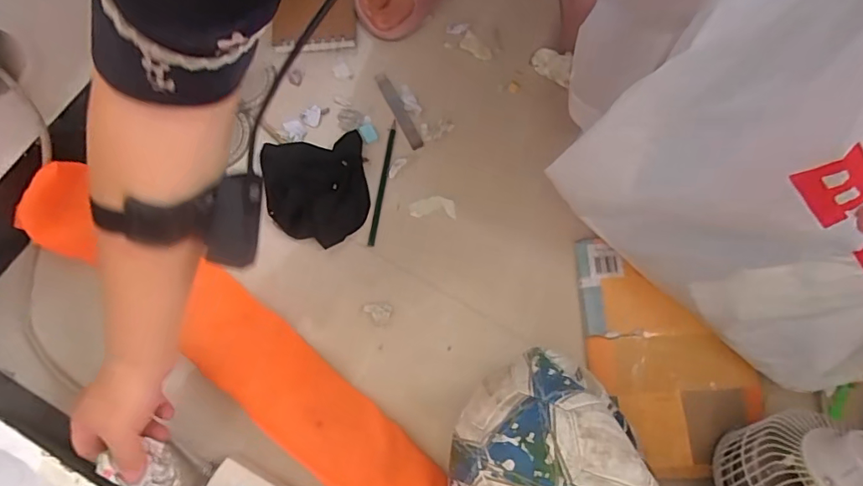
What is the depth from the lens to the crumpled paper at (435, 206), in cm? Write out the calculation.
Opposite edges: (409, 206), (455, 207)
True span across the line of sight ≈ 5.5 cm
Span in pixels = √((455 - 409)² + (207 - 206)²) = 46 px
Focal length ≈ 490 px
Depth = focal length · true span / span in pixels = 490 · 5.5 / 46 = 58.6 cm
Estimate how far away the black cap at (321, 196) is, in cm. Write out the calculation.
Opposite edges: (337, 140), (337, 245)
True span across the line of sight ≈ 12.3 cm
Span in pixels = 245 - 140 = 105 px
Depth = focal length · true span / span in pixels = 490 · 12.3 / 105 = 57.4 cm
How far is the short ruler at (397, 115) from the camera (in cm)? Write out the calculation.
Opposite edges: (380, 74), (419, 148)
True span across the line of sight ≈ 10.5 cm
Span in pixels = √((419 - 380)² + (148 - 74)²) = 84 px
Depth = focal length · true span / span in pixels = 490 · 10.5 / 84 = 61.2 cm
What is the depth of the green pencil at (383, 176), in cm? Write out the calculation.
Opposite edges: (395, 121), (370, 246)
True span across the line of sight ≈ 15.2 cm
Span in pixels = √((395 - 370)² + (246 - 121)²) = 127 px
Depth = focal length · true span / span in pixels = 490 · 15.2 / 127 = 58.6 cm
